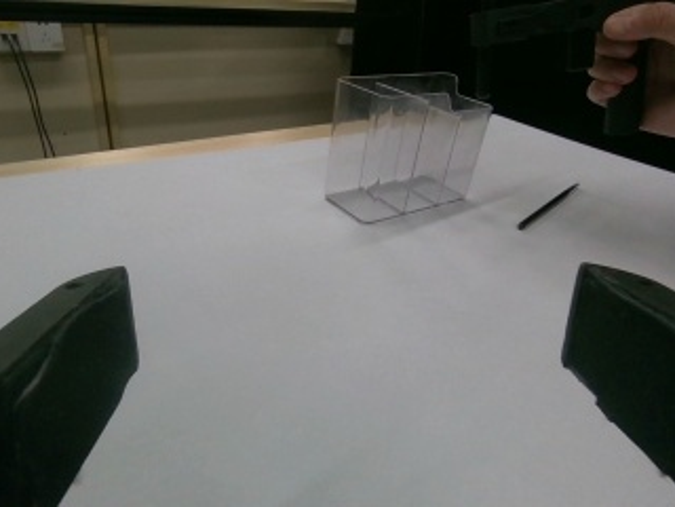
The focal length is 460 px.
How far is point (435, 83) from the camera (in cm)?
39.8
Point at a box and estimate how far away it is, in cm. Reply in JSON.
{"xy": [403, 144], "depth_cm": 34.0}
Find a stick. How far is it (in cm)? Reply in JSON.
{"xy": [547, 208], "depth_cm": 41.7}
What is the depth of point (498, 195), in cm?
43.9
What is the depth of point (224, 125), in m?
1.63
